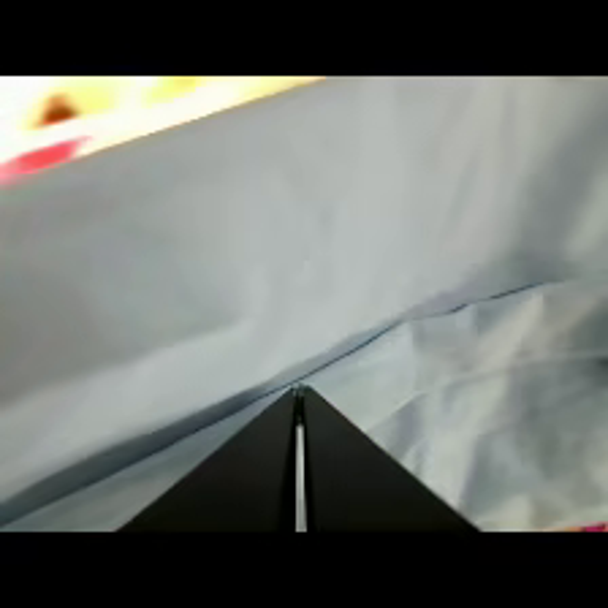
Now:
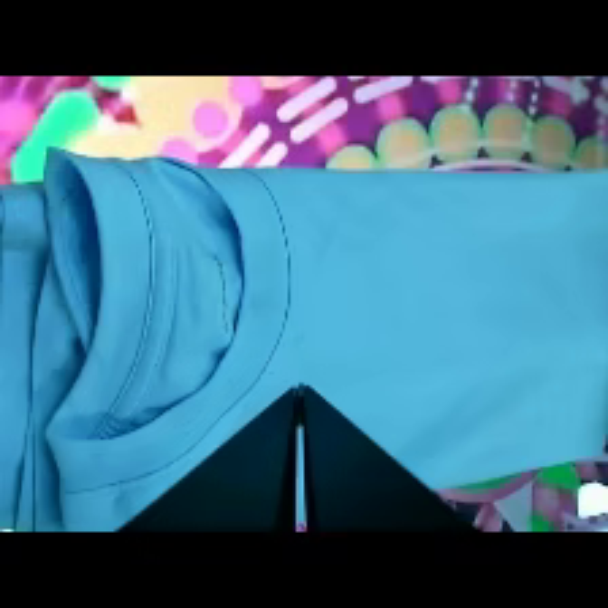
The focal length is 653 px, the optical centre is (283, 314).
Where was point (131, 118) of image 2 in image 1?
out of view
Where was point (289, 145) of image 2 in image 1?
out of view
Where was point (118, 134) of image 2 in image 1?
out of view
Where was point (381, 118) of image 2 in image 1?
out of view
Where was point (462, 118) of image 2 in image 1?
out of view
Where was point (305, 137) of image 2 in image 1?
out of view
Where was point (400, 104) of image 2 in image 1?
out of view
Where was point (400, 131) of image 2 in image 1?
out of view
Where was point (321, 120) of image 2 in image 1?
out of view
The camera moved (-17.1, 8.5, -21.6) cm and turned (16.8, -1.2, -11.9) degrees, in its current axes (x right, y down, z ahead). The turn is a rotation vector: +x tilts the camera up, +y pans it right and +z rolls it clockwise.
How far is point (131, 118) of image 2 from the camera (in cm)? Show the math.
In image 1: out of view, so can't triangulate
Estimated depth: about 29.6 cm
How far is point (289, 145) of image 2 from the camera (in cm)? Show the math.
In image 1: out of view, so can't triangulate
Estimated depth: about 32.2 cm
